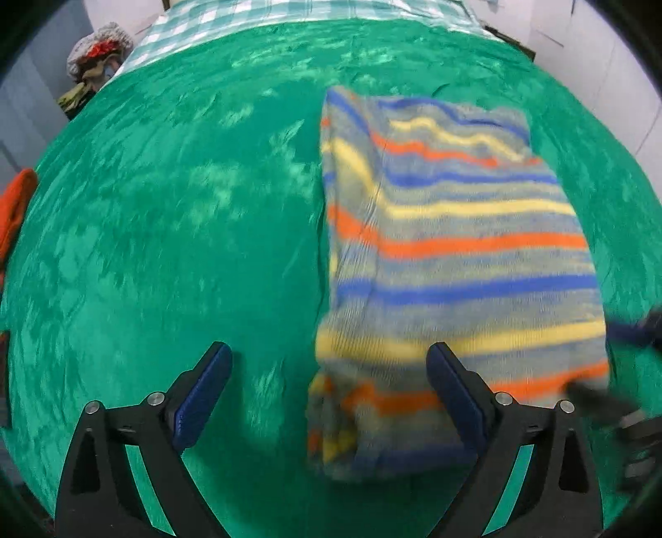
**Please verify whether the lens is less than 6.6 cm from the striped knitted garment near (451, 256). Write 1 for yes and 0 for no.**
0

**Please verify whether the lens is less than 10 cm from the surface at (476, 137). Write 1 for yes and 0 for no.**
0

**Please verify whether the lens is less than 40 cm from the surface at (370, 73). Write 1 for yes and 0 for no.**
1

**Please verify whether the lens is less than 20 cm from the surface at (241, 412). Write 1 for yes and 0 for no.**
1

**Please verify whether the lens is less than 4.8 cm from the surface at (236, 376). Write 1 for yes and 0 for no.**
0

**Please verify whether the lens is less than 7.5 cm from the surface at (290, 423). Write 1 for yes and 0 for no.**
0

